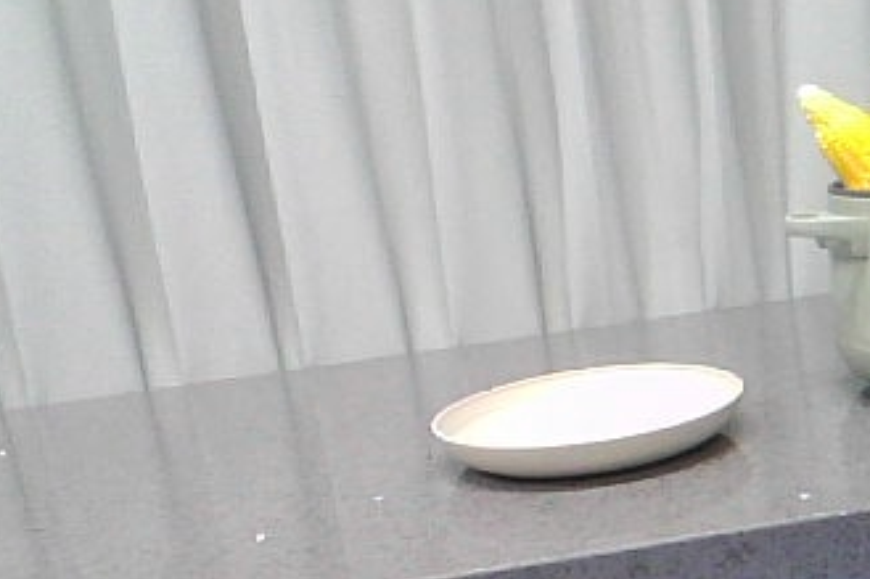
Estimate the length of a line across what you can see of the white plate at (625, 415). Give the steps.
Real size: about 18.7 cm
Edge pixels: (441, 439), (737, 402)
Size in pixels = sqrt((737 - 441)^2 + (439 - 402)^2) = 298 px
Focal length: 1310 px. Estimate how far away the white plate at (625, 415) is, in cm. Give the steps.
Distance = focal length * real size / size in pixels = 1310 * 18.7 / 298 = 82.2 cm
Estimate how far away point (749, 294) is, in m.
1.274
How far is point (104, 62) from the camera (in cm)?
117.4
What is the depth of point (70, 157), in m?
1.181
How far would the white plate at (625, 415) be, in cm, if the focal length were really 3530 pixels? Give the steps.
Distance = focal length * real size / size in pixels = 3530 * 18.7 / 298 = 221.5 cm
